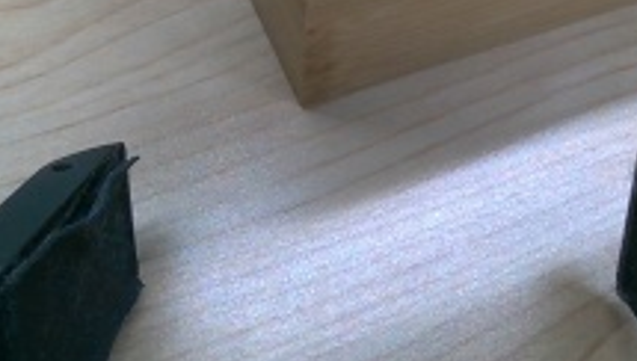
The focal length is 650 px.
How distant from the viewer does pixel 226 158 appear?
11.2cm

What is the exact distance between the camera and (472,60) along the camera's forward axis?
12.4 cm

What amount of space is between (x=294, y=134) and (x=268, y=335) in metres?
0.04

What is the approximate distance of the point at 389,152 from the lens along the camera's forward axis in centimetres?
11.4

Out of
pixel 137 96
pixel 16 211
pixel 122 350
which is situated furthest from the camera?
pixel 137 96

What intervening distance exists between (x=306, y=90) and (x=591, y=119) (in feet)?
0.17

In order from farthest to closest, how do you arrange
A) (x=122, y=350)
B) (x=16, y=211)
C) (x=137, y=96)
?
(x=137, y=96) > (x=122, y=350) > (x=16, y=211)

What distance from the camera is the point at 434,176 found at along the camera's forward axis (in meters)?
0.11

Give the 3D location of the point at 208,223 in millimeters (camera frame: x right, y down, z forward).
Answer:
(-18, 7, 107)

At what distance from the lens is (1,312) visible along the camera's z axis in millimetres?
60

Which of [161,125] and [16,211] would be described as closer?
[16,211]

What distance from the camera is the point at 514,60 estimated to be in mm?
124

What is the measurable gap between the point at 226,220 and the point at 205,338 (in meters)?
0.02

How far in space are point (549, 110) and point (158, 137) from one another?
0.07 metres

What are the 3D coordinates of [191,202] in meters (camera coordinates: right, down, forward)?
(-0.021, 0.004, 0.108)

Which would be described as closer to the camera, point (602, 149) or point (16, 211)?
point (16, 211)

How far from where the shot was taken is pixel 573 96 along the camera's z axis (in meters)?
0.12

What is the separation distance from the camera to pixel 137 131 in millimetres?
114

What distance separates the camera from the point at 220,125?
0.12 m

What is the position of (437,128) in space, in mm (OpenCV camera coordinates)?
(21, -9, 117)

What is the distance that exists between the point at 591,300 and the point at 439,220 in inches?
1.07

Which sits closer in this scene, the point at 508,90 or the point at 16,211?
the point at 16,211

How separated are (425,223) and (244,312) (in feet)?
0.11
